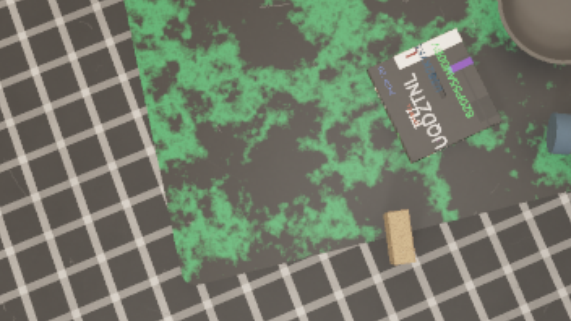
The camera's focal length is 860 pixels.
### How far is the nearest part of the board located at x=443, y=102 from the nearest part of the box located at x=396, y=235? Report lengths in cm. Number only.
3.6

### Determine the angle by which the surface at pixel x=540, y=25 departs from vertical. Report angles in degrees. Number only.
90

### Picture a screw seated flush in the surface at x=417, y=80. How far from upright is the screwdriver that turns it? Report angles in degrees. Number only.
0

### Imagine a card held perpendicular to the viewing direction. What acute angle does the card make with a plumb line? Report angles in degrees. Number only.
84

